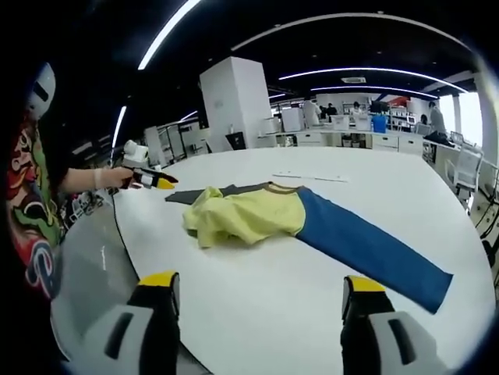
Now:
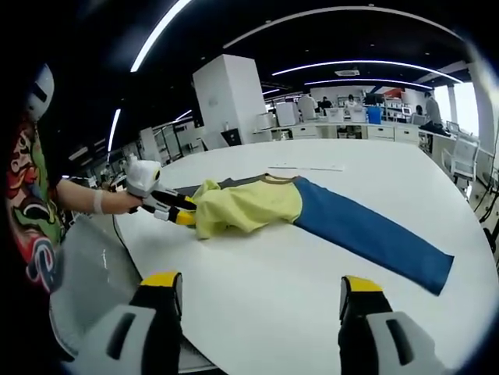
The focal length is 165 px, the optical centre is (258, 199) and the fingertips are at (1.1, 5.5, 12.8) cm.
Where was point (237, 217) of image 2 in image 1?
[240, 227]
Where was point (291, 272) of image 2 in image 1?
[291, 286]
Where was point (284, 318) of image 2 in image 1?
[283, 330]
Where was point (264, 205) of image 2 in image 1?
[267, 216]
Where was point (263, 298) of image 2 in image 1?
[262, 310]
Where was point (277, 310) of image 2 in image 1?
[276, 322]
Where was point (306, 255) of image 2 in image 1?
[307, 269]
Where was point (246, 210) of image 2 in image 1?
[249, 221]
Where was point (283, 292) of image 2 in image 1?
[282, 306]
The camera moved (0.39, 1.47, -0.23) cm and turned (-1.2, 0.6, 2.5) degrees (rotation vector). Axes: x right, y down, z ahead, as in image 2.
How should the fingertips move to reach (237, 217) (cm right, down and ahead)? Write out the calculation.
Match in image 1: (240, 227)
Lens distortion: small
With the camera's turn undone = (240, 227) rotated by (1.2, -0.6, -2.5) degrees = (239, 224)
Shift in y = 224 - 217 = 7 px, too small to triangulate
Depth by eye ≈ 31.3 cm
Right of the camera = (x - centre x) * depth / focal length = (237 - 258) * 31.3 / 165 = -4.0 cm
Down from the camera = (y - centre y) * depth / focal length = (217 - 199) * 31.3 / 165 = 3.4 cm
Offset = (right, down, depth) - fingertips = (-4.0, 3.4, 31.3) - (1.1, 5.5, 12.8) = (-5.1, -2.1, 18.5) cm
Would closing now pinch that exact spot? no
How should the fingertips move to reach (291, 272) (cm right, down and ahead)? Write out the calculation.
Match in image 1: (291, 286)
Lens distortion: too large to triangulate
Depth by eye ≈ 21.7 cm
Right of the camera ≈ 4.7 cm
Down from the camera ≈ 10.5 cm
Offset = (right, down, depth) - fingertips = (4.7, 10.5, 21.7) - (1.1, 5.5, 12.8) = (3.6, 5.0, 8.9) cm
Would closing now pinch that exact spot? no
